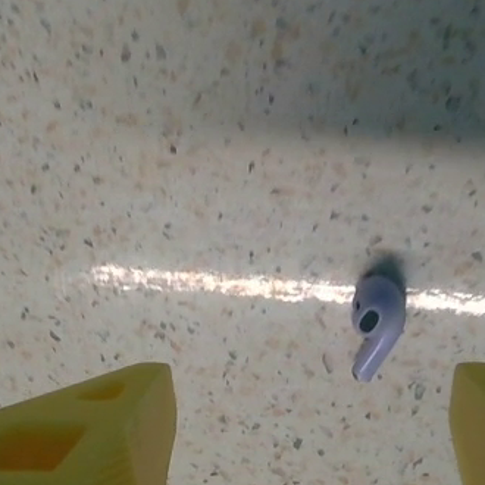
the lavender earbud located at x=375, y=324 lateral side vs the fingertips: Right
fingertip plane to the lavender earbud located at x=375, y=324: 4 centimeters
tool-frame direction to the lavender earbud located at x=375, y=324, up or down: Down
